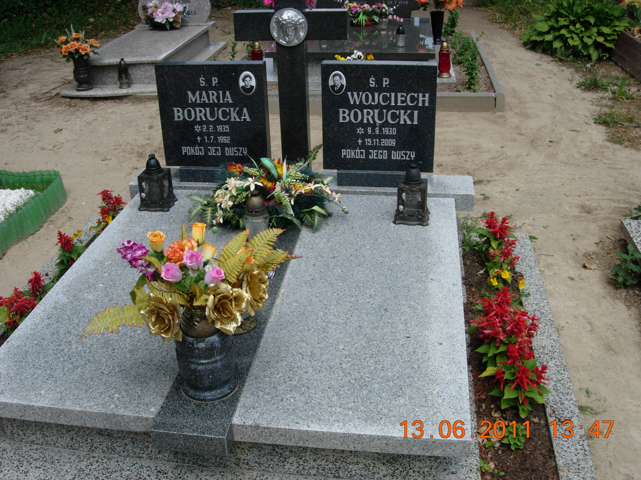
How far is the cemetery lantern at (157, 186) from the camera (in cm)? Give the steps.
Edges: (153, 153), (153, 211)
True size ≈ 25.9 cm
Size in pixels = 211 − 153 = 58 px
Focal length ≈ 700 px
Depth = focal length × true size / size in pixels = 700 × 25.9 / 58 = 312.6 cm
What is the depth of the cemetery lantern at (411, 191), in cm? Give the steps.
Edges: (415, 163), (409, 225)
True size ≈ 26.3 cm
Size in pixels = √((415 − 409)² + (225 − 163)²) = 62 px
Depth = focal length × true size / size in pixels = 700 × 26.3 / 62 = 296.9 cm
